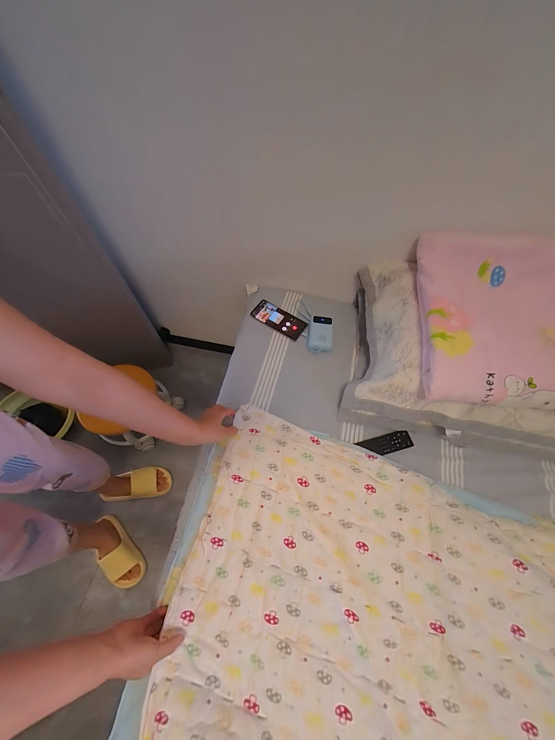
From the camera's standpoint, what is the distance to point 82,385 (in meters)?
0.338

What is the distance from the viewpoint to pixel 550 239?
52.5 cm

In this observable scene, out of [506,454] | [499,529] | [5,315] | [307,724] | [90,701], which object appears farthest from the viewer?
[90,701]

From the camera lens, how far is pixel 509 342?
47.7 centimetres

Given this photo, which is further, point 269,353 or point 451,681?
point 269,353

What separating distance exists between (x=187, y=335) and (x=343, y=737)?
3.750 ft

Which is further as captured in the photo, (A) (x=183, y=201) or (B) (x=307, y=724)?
(A) (x=183, y=201)

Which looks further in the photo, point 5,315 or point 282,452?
point 282,452

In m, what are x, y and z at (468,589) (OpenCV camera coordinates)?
(0.339, 0.391, 0.448)

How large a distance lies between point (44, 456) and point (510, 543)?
94.2 cm

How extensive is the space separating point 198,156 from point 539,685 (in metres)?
0.977

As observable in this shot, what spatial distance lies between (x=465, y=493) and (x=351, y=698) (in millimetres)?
410

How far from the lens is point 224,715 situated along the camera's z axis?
1.228ft

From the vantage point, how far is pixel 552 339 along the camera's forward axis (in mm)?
478

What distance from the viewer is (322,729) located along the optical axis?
379 mm

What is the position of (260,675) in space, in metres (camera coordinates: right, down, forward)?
(-0.027, 0.487, 0.404)

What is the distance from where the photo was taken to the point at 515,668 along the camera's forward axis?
0.400m

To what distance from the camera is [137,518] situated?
0.883 meters

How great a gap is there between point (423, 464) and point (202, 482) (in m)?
0.498

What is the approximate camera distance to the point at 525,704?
0.380 m

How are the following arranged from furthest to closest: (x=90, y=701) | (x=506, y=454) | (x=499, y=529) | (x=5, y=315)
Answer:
(x=90, y=701) → (x=506, y=454) → (x=499, y=529) → (x=5, y=315)

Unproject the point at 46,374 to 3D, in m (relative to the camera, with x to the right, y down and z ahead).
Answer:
(-0.276, 0.006, 0.306)

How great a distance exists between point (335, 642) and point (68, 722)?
2.659 ft
